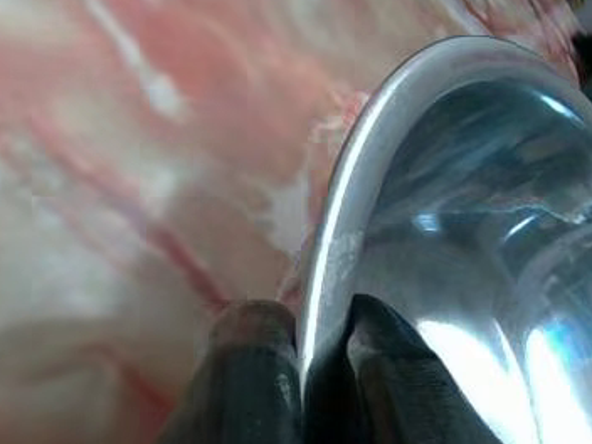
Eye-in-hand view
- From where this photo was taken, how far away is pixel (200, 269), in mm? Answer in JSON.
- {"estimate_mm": 190}
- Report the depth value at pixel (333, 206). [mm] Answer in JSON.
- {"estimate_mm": 90}
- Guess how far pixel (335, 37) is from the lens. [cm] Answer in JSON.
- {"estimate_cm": 32}
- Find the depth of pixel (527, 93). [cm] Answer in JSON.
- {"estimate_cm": 15}
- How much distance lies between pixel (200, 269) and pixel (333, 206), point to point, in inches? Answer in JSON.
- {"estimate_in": 4}
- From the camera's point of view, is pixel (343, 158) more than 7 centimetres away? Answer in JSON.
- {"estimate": true}
